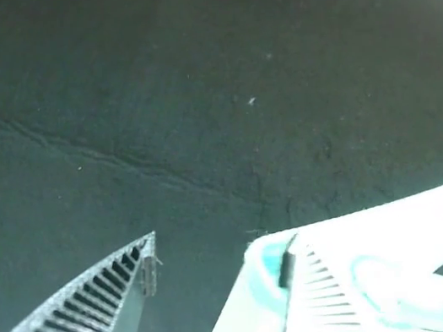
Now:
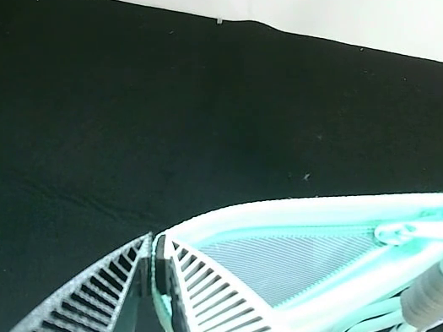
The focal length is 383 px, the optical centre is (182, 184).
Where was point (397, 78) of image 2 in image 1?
out of view
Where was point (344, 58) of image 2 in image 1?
out of view
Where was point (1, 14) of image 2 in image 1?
out of view
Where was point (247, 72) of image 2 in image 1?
out of view
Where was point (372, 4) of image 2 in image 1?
out of view
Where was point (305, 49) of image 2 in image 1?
out of view
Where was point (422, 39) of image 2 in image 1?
out of view
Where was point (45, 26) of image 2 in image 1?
out of view
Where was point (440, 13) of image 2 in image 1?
out of view
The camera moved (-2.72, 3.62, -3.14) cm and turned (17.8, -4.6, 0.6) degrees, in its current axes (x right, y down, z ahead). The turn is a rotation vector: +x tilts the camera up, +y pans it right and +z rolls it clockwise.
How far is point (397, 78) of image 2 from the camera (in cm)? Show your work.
In image 1: out of view, so can't triangulate
Depth by eye ~ 42.2 cm
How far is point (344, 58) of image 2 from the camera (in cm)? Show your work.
In image 1: out of view, so can't triangulate
Depth by eye ~ 43.2 cm
